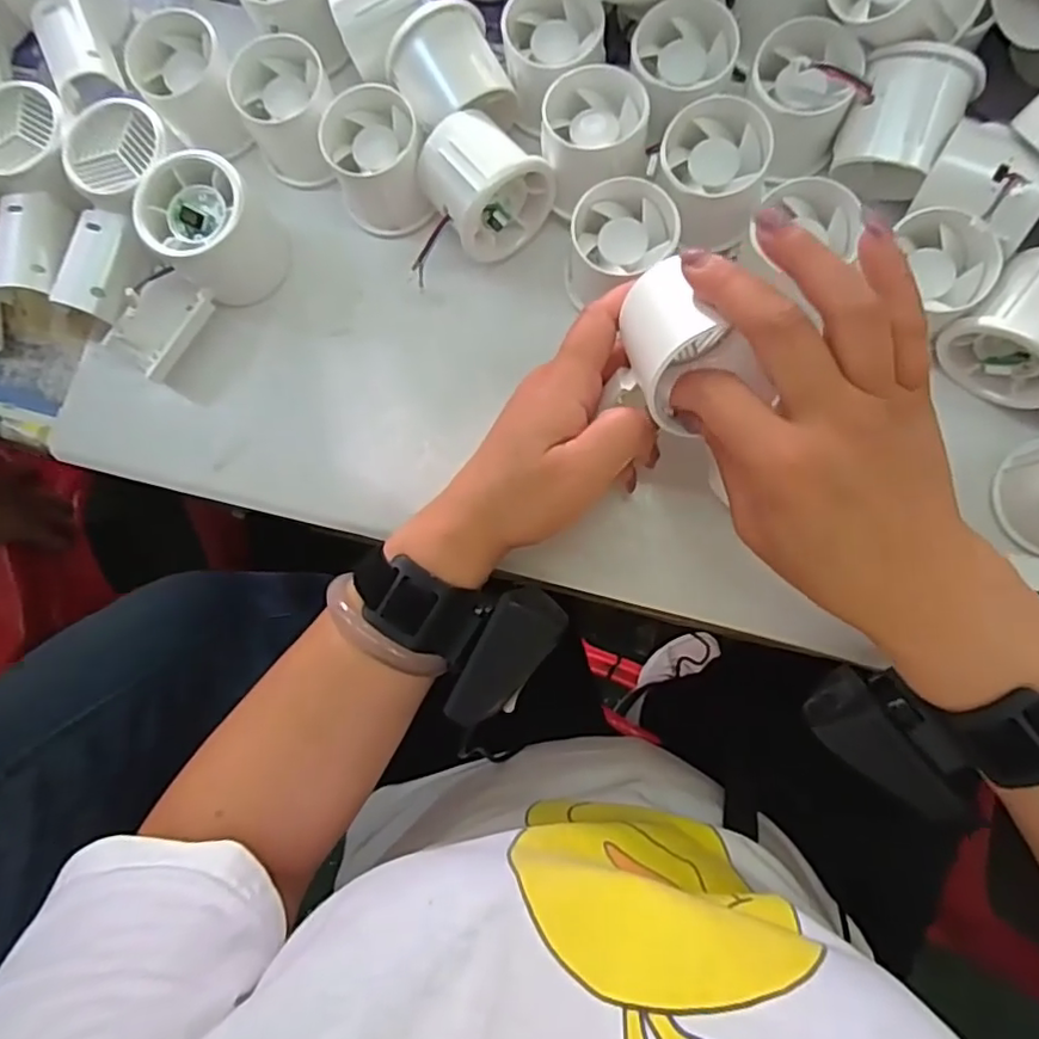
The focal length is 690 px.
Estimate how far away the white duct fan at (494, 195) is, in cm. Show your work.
Opposite edges: (432, 131), (535, 235)
True size ≈ 7.6 cm
Size in the image = √((535 − 432)² + (235 − 131)²) = 146 px
Distance = focal length × true size ÷ size in the image = 690 × 7.6 ÷ 146 = 35.9 cm
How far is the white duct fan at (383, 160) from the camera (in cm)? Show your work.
Opposite edges: (348, 88), (414, 231)
True size ≈ 8.5 cm
Size in the image = √((414 − 348)² + (231 − 88)²) = 157 px
Distance = focal length × true size ÷ size in the image = 690 × 8.5 ÷ 157 = 37.4 cm
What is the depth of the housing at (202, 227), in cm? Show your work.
Opposite edges: (150, 167), (275, 290)
True size ≈ 9.5 cm
Size in the image = √((275 − 150)² + (290 − 167)²) = 175 px
Distance = focal length × true size ÷ size in the image = 690 × 9.5 ÷ 175 = 37.5 cm
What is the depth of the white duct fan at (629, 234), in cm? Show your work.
Opposite edges: (565, 278), (679, 213)
True size ≈ 6.7 cm
Size in the image = √((679 − 565)² + (278 − 213)²) = 131 px
Distance = focal length × true size ÷ size in the image = 690 × 6.7 ÷ 131 = 35.3 cm
